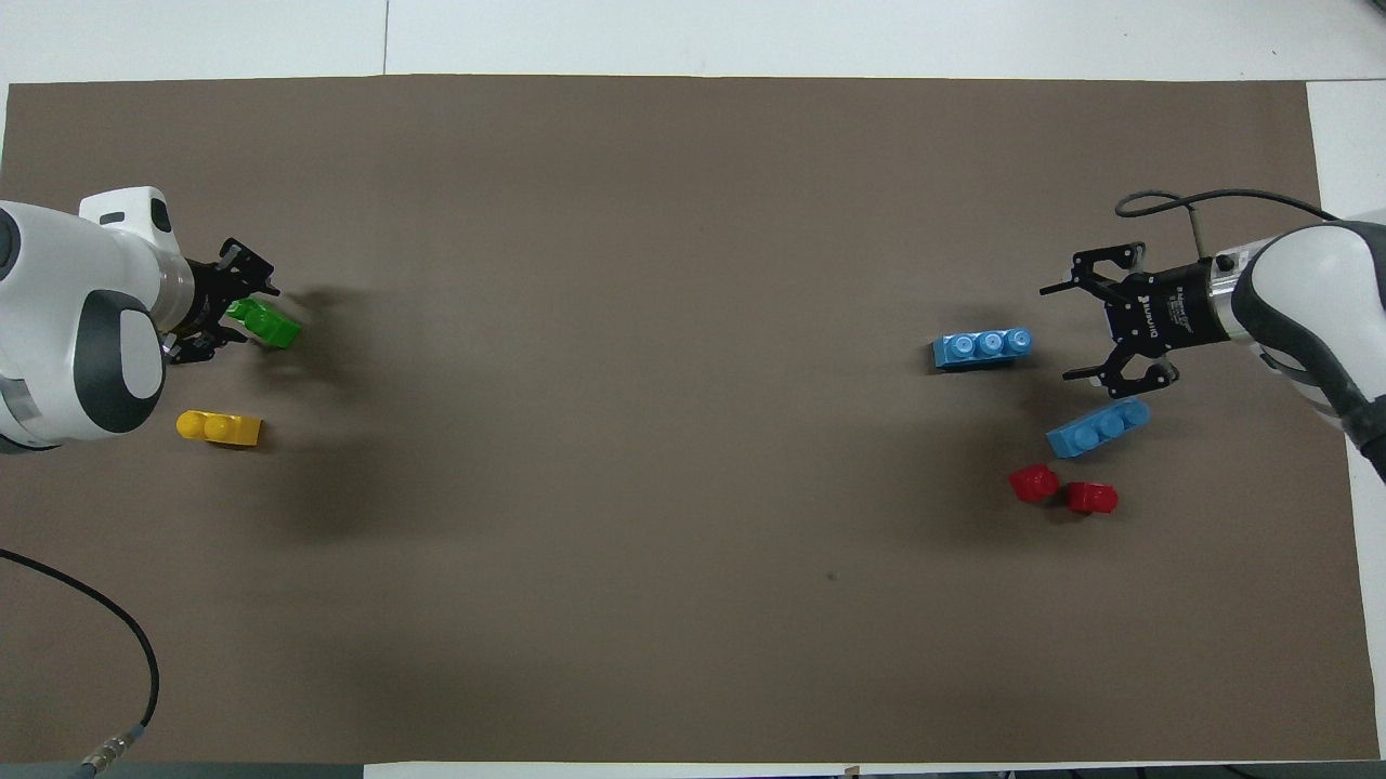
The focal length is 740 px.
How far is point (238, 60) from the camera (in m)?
0.914
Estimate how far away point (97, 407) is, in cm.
54.4
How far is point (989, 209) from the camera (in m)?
0.884
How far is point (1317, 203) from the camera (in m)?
0.883
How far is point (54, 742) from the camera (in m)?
0.808
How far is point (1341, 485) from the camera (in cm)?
84.6
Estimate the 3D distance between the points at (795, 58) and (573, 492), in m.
0.588
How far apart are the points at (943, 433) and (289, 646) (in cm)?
76.9
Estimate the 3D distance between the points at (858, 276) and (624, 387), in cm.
30.5
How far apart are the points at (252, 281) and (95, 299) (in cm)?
25.4
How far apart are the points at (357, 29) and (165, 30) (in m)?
0.244
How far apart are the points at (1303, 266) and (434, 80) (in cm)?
87.1
